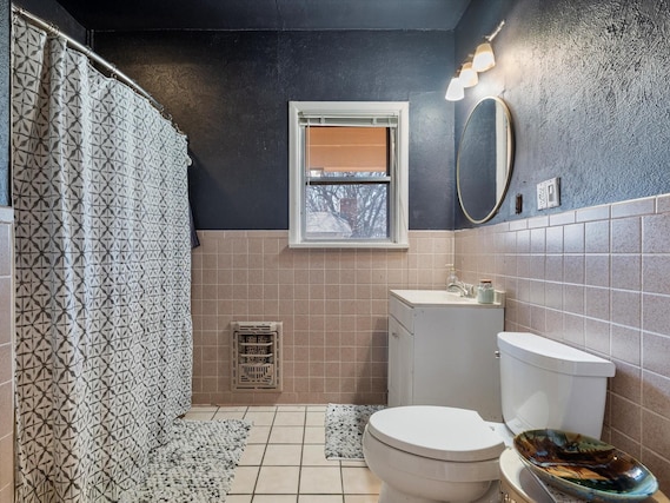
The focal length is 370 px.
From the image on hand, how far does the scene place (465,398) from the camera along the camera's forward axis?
5.55 feet

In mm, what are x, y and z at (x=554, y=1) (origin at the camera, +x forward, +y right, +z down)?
(1407, 828, -944)

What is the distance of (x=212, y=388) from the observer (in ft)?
8.07

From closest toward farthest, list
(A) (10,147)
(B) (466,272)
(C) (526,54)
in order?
(A) (10,147) < (C) (526,54) < (B) (466,272)

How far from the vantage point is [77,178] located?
4.52 feet

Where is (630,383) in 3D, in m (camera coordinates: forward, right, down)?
(1.02, 0.81, 0.36)

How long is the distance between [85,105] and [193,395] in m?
1.85

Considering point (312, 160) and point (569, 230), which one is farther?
point (312, 160)

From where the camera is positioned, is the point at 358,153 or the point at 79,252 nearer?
the point at 79,252

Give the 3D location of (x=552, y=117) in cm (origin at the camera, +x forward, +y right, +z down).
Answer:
(141, 83, -51)

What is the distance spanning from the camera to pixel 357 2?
7.16 feet

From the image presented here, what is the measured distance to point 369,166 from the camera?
257 cm

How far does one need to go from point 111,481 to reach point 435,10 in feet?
9.69

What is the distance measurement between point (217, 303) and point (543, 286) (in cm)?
190

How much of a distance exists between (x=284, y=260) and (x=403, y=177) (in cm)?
97

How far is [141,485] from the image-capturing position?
1633 mm

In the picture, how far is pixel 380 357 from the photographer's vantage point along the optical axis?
2487mm

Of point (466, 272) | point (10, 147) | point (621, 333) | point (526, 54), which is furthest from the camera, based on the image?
point (466, 272)

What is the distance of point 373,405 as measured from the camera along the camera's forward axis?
2451 mm

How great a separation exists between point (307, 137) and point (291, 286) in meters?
1.02

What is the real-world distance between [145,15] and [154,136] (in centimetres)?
99

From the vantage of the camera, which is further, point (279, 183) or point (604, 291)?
point (279, 183)

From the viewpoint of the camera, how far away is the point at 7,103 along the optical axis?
1244 mm
